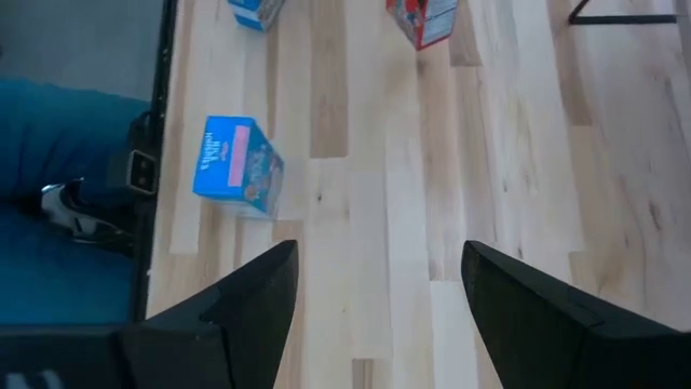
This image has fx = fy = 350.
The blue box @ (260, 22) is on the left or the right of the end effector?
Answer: left
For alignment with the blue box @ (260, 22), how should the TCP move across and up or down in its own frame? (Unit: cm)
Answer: left: 12.8; up: 11.0
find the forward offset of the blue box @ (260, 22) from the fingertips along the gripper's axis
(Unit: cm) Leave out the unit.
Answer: 40.3
